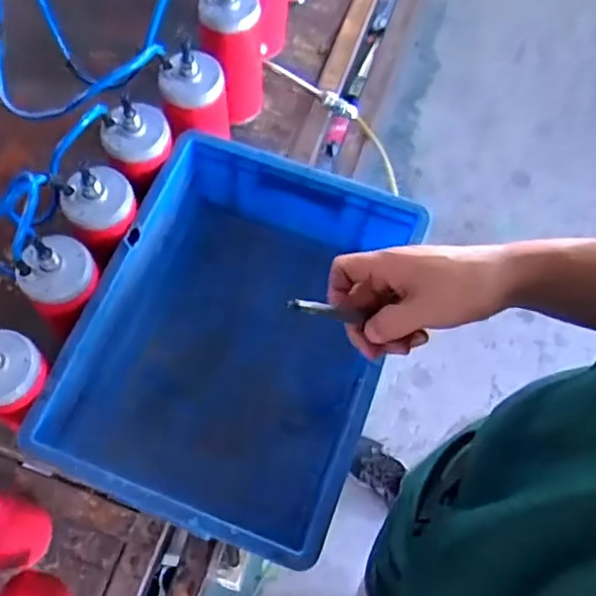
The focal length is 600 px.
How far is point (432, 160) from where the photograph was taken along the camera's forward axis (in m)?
1.751

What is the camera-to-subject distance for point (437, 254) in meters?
0.486

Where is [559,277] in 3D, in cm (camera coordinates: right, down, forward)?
(19.3, -1.4, 46.9)

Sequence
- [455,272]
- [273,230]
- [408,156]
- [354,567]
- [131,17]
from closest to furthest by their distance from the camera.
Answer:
[455,272]
[273,230]
[131,17]
[354,567]
[408,156]

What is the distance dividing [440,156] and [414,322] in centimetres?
138.6

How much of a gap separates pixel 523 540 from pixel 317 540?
0.228 metres

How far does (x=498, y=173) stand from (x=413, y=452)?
2.767 feet

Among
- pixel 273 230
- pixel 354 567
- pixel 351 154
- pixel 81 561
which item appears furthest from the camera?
pixel 354 567

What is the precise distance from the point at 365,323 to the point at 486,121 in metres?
1.544

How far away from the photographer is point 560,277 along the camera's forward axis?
18.46 inches

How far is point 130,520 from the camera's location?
63.6cm

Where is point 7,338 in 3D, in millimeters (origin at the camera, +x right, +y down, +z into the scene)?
(-272, 37, 543)

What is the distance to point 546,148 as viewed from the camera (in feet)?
6.094

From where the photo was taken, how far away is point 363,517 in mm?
1355

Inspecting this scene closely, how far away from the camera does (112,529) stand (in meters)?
0.632

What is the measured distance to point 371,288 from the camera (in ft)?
1.660

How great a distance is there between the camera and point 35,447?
1.757ft

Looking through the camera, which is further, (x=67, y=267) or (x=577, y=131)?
(x=577, y=131)

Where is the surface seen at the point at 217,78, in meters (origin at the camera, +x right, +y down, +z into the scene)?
(-0.093, -0.247, 0.697)

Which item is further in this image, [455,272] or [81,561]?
[81,561]

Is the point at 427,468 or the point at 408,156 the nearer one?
the point at 427,468

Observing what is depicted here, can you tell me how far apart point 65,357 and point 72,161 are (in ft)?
1.045

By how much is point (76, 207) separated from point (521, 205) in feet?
4.769
